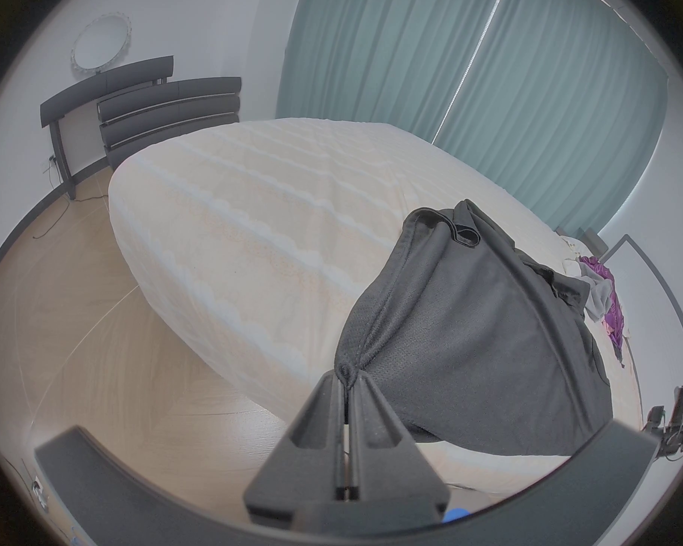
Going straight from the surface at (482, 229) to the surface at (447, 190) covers 199 mm.
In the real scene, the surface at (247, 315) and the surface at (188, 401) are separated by 457 mm, point to point.
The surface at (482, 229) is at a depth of 259 mm.
